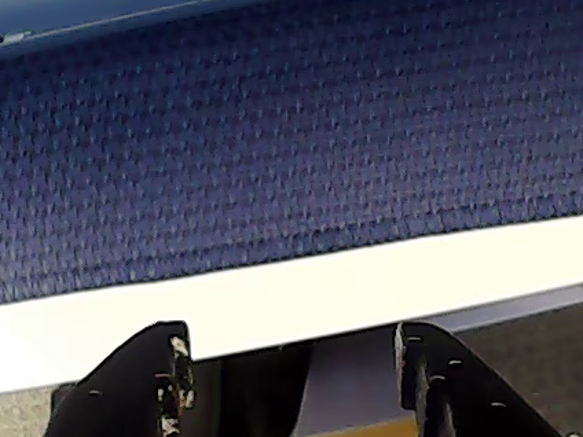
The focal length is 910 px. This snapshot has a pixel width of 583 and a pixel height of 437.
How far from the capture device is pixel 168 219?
0.330m

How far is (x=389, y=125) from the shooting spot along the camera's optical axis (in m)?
0.321

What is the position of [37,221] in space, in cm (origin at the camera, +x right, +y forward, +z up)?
(-9.4, 33.2, -0.1)

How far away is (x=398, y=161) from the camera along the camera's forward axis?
0.323m

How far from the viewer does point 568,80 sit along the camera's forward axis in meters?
0.318

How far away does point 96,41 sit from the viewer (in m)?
0.321

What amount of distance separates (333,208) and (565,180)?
85 mm

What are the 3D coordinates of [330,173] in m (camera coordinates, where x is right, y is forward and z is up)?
(0.014, 0.325, 0.016)

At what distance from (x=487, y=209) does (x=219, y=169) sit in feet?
0.322

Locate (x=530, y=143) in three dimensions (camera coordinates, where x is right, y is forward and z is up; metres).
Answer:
(0.086, 0.321, 0.027)

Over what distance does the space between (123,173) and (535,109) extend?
15.1cm

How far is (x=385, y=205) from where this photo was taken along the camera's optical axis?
327 millimetres

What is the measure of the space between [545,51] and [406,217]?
7.8 cm

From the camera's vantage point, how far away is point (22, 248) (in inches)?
13.15

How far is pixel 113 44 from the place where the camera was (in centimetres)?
32.1

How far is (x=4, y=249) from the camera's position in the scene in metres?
0.335

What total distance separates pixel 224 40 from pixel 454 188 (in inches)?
3.86

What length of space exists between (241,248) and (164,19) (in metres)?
0.087
